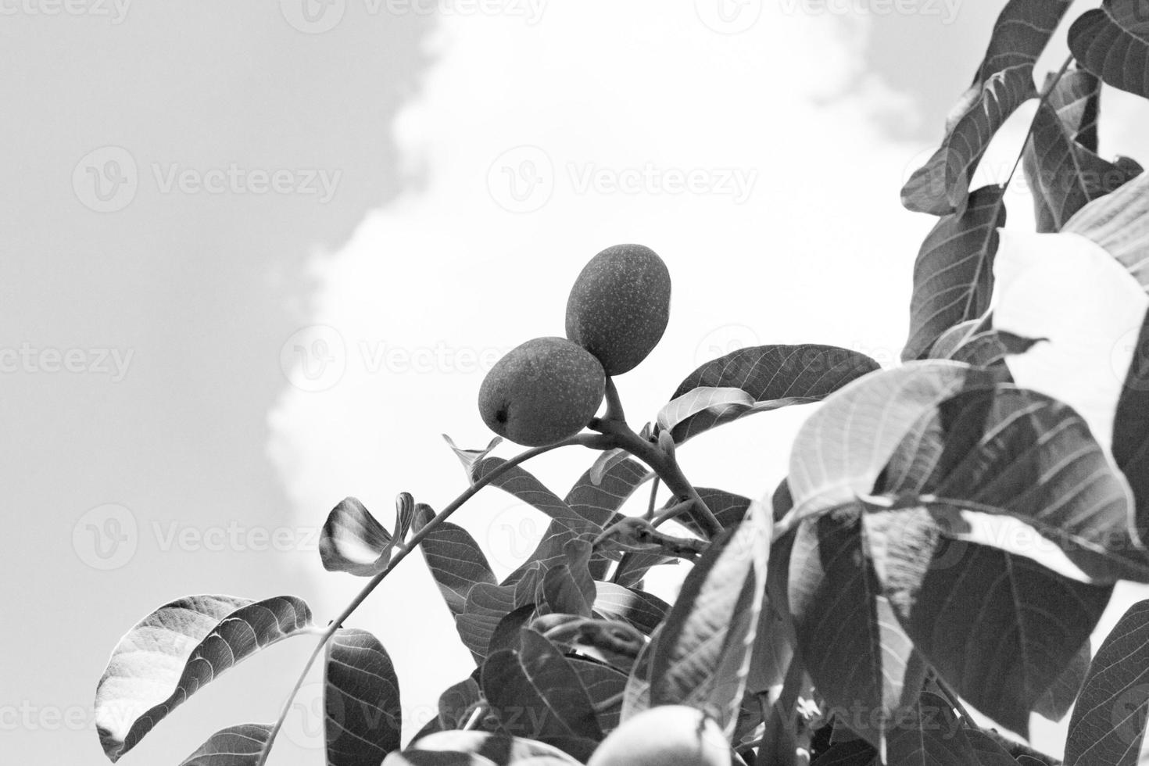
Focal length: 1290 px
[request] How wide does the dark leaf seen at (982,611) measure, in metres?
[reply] 0.054 m
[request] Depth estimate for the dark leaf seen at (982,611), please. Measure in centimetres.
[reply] 49.0 cm
